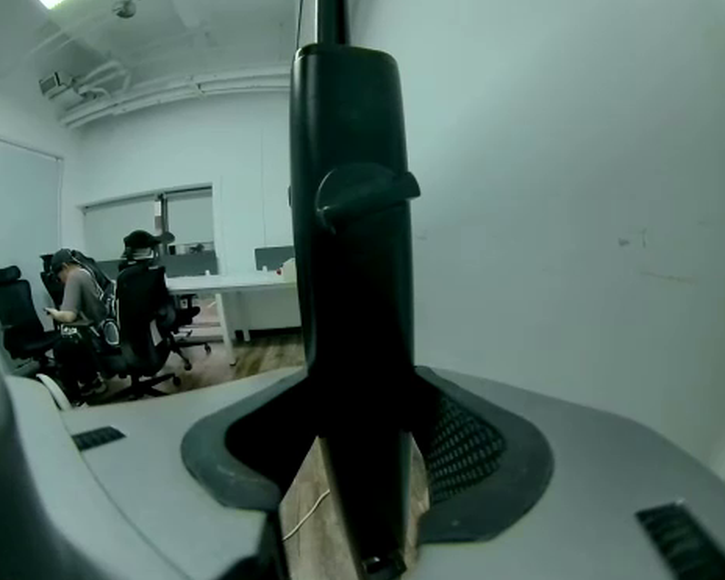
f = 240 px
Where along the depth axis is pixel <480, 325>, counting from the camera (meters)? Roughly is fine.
0.63 m
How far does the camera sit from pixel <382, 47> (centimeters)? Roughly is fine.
97 cm
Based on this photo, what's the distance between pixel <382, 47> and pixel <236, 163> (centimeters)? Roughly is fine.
193 cm
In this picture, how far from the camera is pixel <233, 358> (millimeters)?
2025 mm
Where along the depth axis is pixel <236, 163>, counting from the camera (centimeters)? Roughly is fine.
217 cm
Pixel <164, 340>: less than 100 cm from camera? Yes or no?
no
